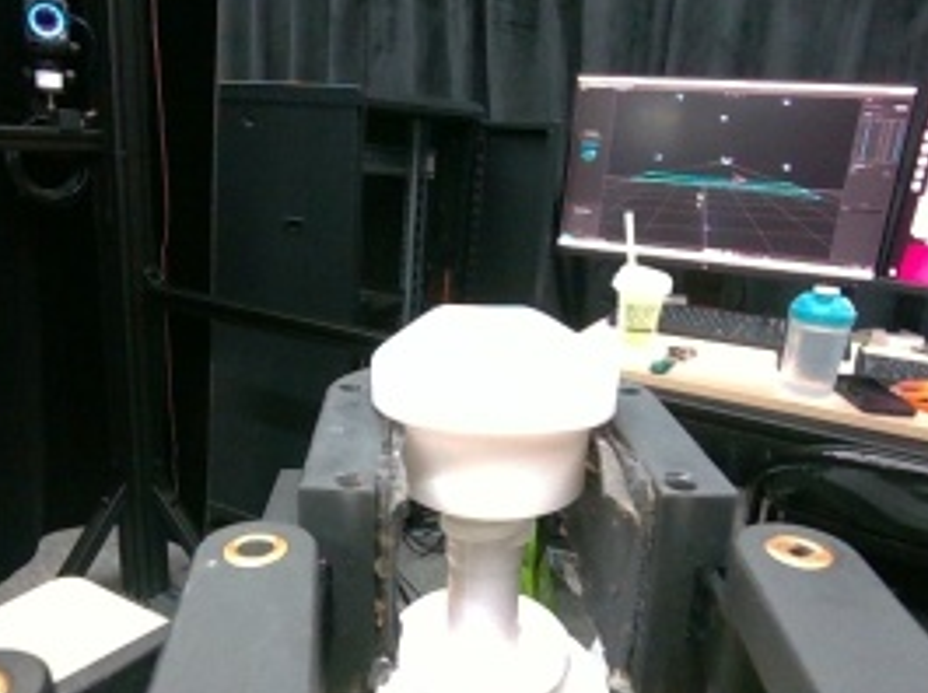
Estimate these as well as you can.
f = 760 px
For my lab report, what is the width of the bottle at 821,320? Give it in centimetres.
Just about 8.1 cm.
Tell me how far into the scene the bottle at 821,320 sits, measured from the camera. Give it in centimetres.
About 108.7 cm.
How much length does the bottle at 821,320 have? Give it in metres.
My estimate is 0.157 m.
